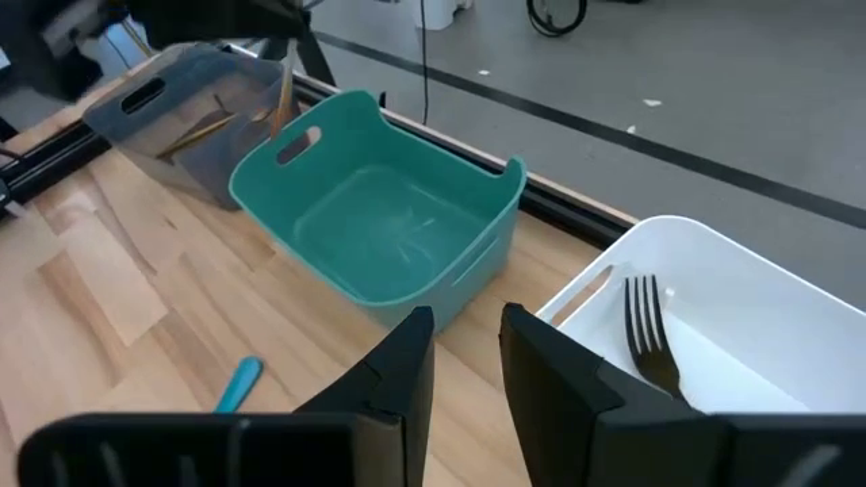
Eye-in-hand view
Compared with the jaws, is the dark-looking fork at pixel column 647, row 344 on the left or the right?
Right, I think.
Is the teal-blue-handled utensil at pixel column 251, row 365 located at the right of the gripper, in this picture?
no
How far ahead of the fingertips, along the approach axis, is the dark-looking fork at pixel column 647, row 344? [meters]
Approx. 0.132 m.
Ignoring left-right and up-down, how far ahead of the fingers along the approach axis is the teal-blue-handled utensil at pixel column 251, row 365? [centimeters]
Approximately 17.5 cm.
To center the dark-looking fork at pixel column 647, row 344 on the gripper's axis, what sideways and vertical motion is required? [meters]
It's 0.122 m right and 0.094 m down.
